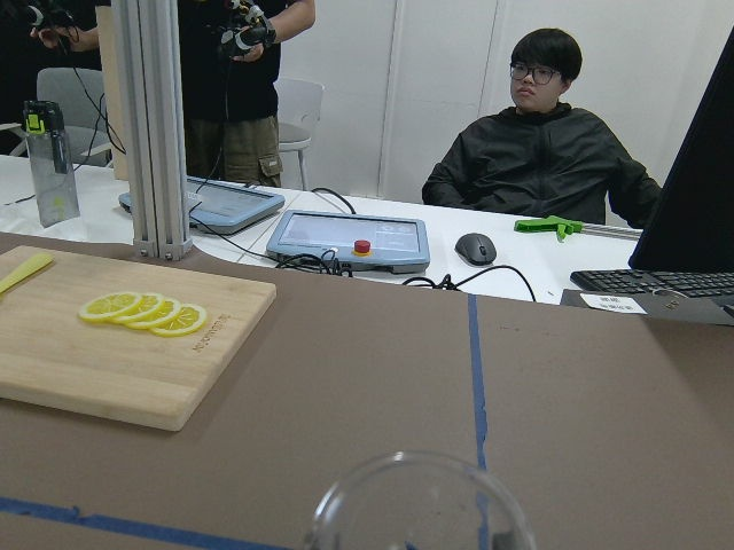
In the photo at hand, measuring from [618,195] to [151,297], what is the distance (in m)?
1.584

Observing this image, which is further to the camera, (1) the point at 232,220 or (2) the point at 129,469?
(1) the point at 232,220

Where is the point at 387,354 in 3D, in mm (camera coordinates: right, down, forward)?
(19, 83, 537)

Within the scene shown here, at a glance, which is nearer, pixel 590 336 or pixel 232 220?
pixel 590 336

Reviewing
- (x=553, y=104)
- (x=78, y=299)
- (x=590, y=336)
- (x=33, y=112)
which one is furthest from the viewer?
(x=553, y=104)

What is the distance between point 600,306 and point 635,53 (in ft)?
6.539

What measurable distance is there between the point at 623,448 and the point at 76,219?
3.260ft

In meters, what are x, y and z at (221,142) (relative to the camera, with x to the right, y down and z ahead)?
(-0.458, -0.408, 1.657)

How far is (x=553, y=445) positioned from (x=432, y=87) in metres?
2.215

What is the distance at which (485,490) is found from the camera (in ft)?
1.269

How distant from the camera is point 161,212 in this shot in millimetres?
650

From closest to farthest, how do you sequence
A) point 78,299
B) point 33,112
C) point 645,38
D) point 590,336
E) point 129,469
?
point 129,469, point 78,299, point 590,336, point 33,112, point 645,38

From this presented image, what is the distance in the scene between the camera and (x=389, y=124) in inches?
98.14

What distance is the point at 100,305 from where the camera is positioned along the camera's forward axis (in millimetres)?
531

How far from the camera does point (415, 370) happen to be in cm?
51.4

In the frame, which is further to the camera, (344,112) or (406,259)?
(344,112)

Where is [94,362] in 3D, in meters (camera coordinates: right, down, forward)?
(-0.235, 0.077, 0.455)

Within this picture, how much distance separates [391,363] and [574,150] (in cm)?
130.6

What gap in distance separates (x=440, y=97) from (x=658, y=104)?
95.9 cm

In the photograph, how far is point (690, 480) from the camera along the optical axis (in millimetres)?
412

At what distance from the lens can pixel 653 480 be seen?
0.409m

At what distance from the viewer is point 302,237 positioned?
1.005 metres

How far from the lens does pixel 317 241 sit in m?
1.001
